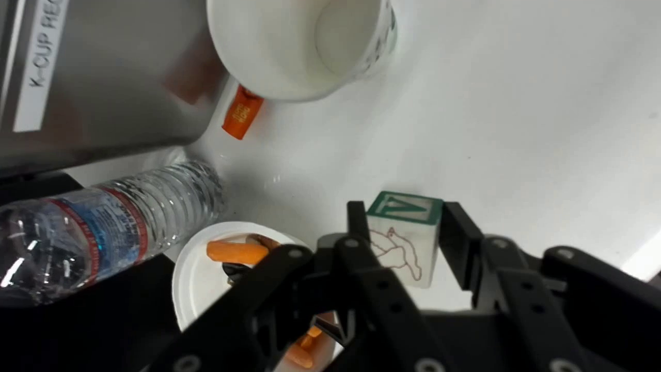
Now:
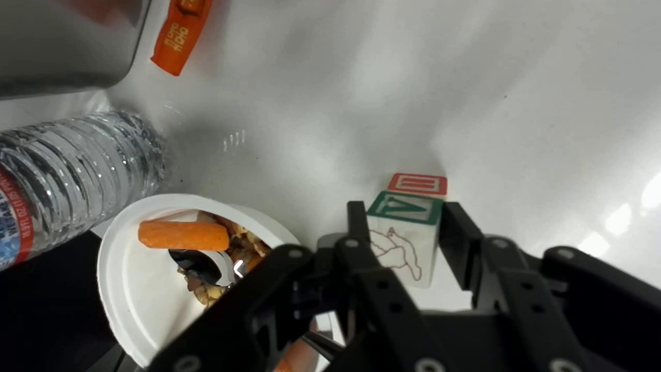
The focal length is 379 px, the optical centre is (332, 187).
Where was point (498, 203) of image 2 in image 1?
hidden
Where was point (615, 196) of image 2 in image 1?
[550, 229]
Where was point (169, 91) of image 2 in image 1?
[229, 148]
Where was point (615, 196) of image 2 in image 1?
[549, 228]
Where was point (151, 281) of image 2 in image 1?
[209, 289]
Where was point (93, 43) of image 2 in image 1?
[186, 118]
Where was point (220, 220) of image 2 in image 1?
[263, 242]
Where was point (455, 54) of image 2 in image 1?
[433, 128]
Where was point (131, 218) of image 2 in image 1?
[204, 238]
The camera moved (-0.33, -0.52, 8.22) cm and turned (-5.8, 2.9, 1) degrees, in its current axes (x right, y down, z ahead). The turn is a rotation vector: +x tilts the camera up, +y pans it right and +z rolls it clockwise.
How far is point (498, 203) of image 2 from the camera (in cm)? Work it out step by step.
Match in image 1: hidden, so can't triangulate
Estimated depth ≈ 20.4 cm
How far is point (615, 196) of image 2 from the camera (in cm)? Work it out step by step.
Match in image 1: (550, 229)
Lens distortion: small
With the camera's turn undone = (550, 229) rotated by (5.8, -2.9, -1) degrees = (524, 186)
Shift in x = 524 − 615 = -91 px
Pixels from centre = 524 − 332 = 192 px
Depth = (focal length × move right − pixels from centre × move ahead) ÷ shift = (379 × (-0.33) − 192 × 8.22) ÷ (-91) = (-125.07 − 1578.24) ÷ (-91) = -1703.31 ÷ (-91) = 18.7 cm
